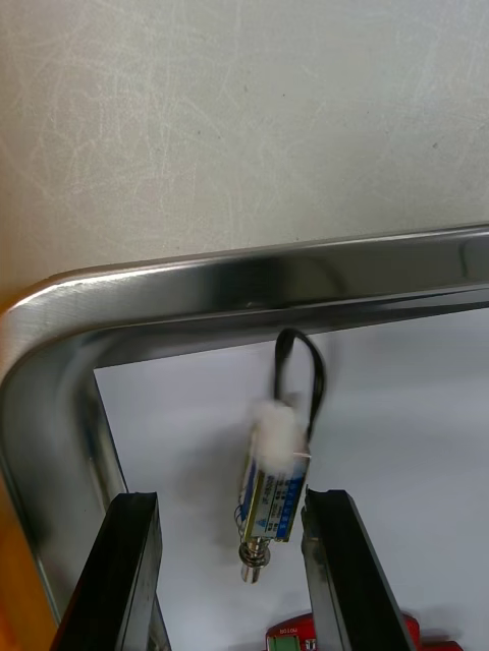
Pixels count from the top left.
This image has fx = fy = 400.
**Question:** Distance, the point at (438, 92) to the point at (388, 259), in centimetres?
**Answer:** ~5.3 centimetres.

**Question:** What distance separates the point at (414, 252) from the camera, in centimetres?
**Answer:** ~7.5 centimetres.

**Question:** how far away is the point at (56, 309) from the camera in this shot
I need it in centimetres.
**Answer:** ~7.7 centimetres.

**Question:** What's the range from the camera to the point at (31, 19), in centimetres?
**Answer:** ~9.0 centimetres.

**Question:** Report the point-to-point distance between the point at (414, 252) and the point at (31, 19). I need it in centimetres.
**Answer:** ~9.8 centimetres.

**Question:** depth of the point at (251, 347)
I need it in centimetres.
**Answer:** ~11.0 centimetres.

**Question:** Is it the case that the point at (438, 92) lies farther from the camera than the point at (388, 259)? Write 1 for yes and 0 for no.
**Answer:** 1

**Question:** Camera-to-point at (203, 425) range, in centimetres?
**Answer:** ~11.6 centimetres.

